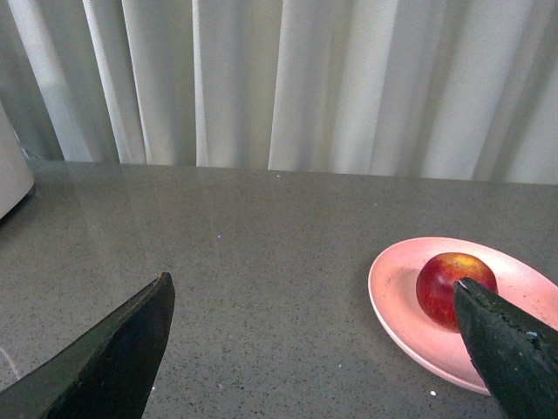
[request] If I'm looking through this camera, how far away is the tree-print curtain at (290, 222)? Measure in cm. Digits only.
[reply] Can't see any tree-print curtain.
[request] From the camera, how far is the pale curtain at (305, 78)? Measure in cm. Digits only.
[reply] 62.8
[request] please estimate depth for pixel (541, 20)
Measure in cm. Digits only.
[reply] 56.1
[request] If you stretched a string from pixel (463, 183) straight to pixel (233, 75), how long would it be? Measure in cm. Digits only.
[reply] 49.5
